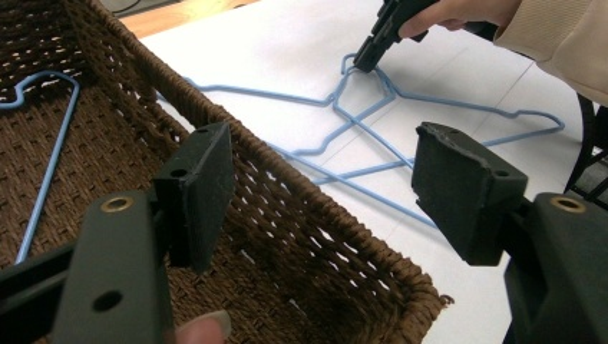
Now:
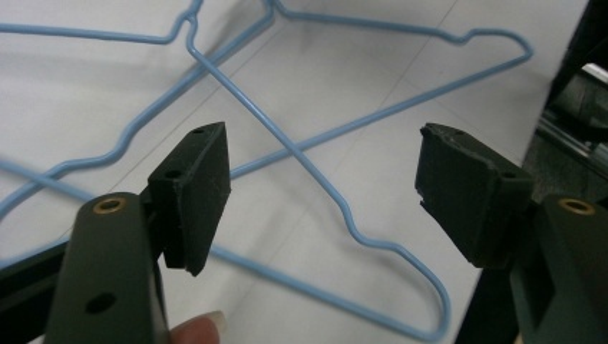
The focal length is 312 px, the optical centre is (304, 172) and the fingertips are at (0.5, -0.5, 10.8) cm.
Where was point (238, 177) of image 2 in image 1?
[376, 171]
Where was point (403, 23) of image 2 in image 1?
[472, 104]
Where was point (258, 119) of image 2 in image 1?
[388, 145]
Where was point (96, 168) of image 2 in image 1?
[313, 154]
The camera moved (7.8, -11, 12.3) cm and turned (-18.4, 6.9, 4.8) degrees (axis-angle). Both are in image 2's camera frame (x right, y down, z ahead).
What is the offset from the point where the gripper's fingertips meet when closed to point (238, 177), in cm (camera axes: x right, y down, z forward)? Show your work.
Same point in image 1: (376, 171)
Lens distortion: small
With the camera's turn undone = (376, 171) rotated by (18.4, -6.9, -4.8) degrees = (335, 63)
Disparity in y = 63 - 177 = -114 px
Pixels from centre = 63 - 172 = -109 px
Depth = (focal length * move down - pixels from centre * move ahead) / disparity = (312 * (-11) - (-109) * 12.3) / (-114) = (-3432 - (-1340.7)) / (-114) = -2091.3 / (-114) = 18.3 cm
Right of the camera = (x - centre x) * depth / focal length = (238 - 304) * 18.3 / 312 = -3.9 cm
Down from the camera = (y - centre y) * depth / focal length = (177 - 172) * 18.3 / 312 = 0.3 cm
From the fingertips = (right, down, depth) - fingertips = (-3.9, 0.3, 18.3) - (0.5, -0.5, 10.8) = (-4.4, 0.8, 7.5) cm
Is that point where the fingertips would close? no
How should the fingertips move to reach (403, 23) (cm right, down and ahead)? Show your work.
Same point in image 1: (472, 104)
Lens distortion: small
With the camera's turn undone = (472, 104) rotated by (18.4, -6.9, -4.8) degrees = (434, -20)
Disparity in y = -20 - 23 = -43 px
Pixels from centre = -20 - 172 = -192 px
Depth = (focal length * move down - pixels from centre * move ahead) / disparity = (312 * (-11) - (-192) * 12.3) / (-43) = (-3432 - (-2361.6)) / (-43) = -1070.4 / (-43) = 24.9 cm
Right of the camera = (x - centre x) * depth / focal length = (403 - 304) * 24.9 / 312 = 7.9 cm
Down from the camera = (y - centre y) * depth / focal length = (23 - 172) * 24.9 / 312 = -11.9 cm
From the fingertips = (right, down, depth) - fingertips = (7.9, -11.9, 24.9) - (0.5, -0.5, 10.8) = (7.4, -11.4, 14.1) cm
Is that point where the fingertips would close? no
